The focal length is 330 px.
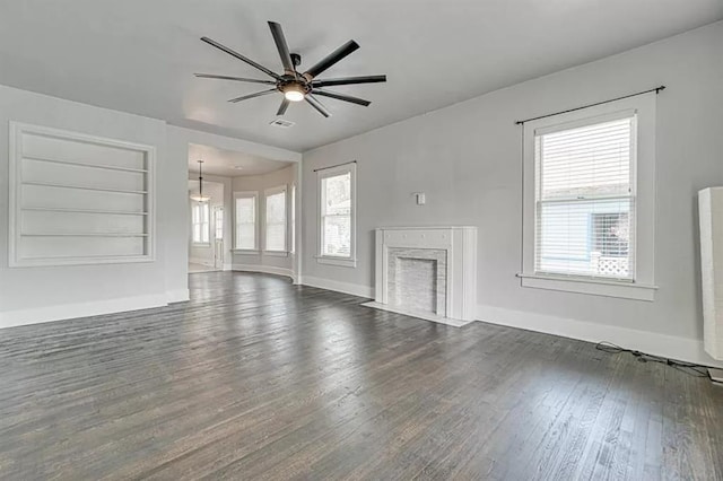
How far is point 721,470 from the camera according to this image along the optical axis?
159 centimetres

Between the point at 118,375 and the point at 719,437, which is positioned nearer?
the point at 719,437

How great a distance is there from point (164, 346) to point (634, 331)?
460cm

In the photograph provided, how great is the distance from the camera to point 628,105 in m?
3.21

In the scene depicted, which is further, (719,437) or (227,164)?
(227,164)

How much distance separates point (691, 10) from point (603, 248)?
207 centimetres

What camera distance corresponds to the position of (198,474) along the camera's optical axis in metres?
1.53

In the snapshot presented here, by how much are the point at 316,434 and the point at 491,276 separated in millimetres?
3118

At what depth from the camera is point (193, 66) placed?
3.47 meters

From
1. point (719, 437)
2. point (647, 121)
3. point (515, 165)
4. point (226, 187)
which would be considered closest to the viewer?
point (719, 437)

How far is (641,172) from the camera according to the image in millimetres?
3141

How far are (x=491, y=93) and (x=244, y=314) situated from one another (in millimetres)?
4370

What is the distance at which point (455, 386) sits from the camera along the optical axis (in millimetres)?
2438

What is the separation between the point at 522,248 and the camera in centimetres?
396

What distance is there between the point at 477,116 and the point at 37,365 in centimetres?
527

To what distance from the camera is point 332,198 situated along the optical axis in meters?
6.73

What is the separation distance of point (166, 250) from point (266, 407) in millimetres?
4262

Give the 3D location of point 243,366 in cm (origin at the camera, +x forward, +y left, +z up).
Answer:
(279, 99, -106)

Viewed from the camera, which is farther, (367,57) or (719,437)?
(367,57)

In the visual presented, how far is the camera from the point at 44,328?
397cm

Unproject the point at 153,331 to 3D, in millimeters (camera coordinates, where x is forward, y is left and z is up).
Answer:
(3807, 2393, -1044)

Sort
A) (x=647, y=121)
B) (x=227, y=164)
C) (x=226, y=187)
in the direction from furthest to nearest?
(x=226, y=187) → (x=227, y=164) → (x=647, y=121)

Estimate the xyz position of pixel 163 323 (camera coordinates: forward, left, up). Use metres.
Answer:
(4.14, 2.48, -1.04)
